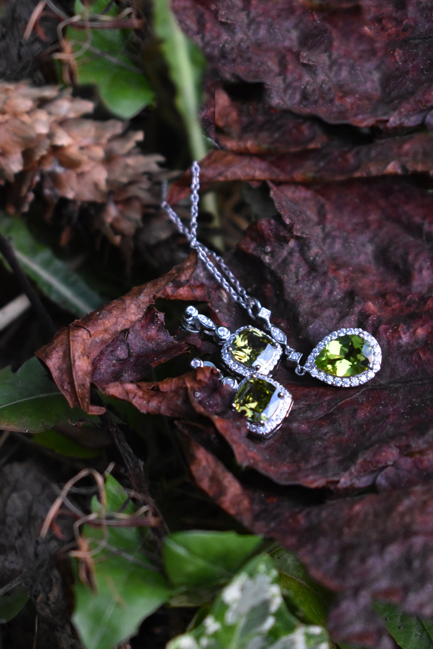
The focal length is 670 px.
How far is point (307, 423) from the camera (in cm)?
12.6
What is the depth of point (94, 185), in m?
0.153
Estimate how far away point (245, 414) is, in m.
0.125
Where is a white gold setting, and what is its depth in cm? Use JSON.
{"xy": [345, 379], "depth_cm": 13.3}
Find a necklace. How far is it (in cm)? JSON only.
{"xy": [268, 345], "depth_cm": 13.9}
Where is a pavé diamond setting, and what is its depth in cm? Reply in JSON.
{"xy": [345, 358], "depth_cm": 13.3}
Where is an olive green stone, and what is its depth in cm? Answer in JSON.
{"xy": [345, 356], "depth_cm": 13.3}
